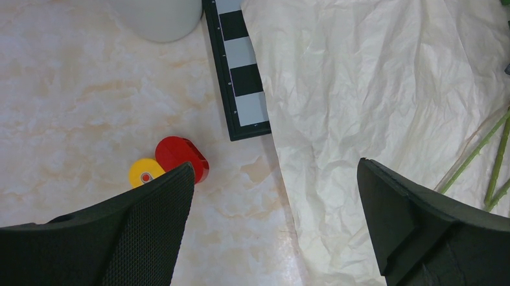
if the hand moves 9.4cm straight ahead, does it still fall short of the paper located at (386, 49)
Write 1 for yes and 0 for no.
1
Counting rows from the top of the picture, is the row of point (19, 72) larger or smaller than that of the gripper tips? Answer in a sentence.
The row number is smaller for point (19, 72).
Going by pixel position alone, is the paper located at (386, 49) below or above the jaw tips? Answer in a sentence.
In the 2D image, the paper located at (386, 49) is above the jaw tips.
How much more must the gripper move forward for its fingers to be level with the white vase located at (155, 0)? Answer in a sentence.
Measured along the approach axis, the fingertips are short of the white vase located at (155, 0) by 19.5cm.
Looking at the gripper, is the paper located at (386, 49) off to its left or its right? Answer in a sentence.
With the gripper as reference, the paper located at (386, 49) sits to the right.
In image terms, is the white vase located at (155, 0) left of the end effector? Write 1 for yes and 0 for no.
1
